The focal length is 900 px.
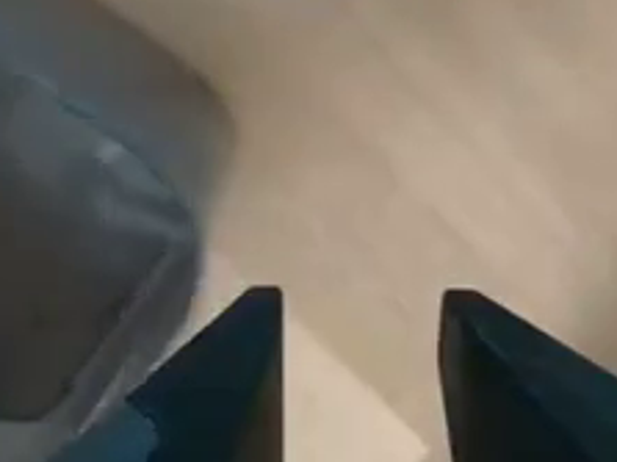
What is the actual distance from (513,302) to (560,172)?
3.6 centimetres

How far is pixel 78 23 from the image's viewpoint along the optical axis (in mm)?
212

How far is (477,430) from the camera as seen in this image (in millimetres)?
96

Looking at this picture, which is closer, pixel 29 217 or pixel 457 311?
pixel 457 311

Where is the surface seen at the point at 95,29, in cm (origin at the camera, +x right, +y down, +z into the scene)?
(-5.2, -4.9, 21.3)

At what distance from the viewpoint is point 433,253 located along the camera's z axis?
0.231 meters

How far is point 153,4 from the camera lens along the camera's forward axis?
0.711ft

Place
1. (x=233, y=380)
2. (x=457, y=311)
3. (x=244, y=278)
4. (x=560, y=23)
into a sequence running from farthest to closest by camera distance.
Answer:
(x=244, y=278) → (x=560, y=23) → (x=457, y=311) → (x=233, y=380)

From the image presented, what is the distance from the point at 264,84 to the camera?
0.221 metres

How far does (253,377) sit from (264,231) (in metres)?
0.153

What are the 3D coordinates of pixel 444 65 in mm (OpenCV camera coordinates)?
(32, -40, 215)

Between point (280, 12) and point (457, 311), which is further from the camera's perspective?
point (280, 12)

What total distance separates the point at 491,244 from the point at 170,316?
8.6 centimetres

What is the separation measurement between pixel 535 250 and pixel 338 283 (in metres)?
0.051

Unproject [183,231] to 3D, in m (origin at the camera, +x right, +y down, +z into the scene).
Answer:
(-0.033, 0.000, 0.235)

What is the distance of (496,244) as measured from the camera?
22.8cm

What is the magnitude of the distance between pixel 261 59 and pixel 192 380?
14.9cm

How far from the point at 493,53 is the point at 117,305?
4.68 inches

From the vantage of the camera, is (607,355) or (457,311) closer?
(457,311)

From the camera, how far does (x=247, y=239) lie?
0.235 metres

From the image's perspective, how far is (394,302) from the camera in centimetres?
23.7

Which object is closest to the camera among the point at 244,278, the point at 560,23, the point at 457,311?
the point at 457,311

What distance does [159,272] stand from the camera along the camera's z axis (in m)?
0.240
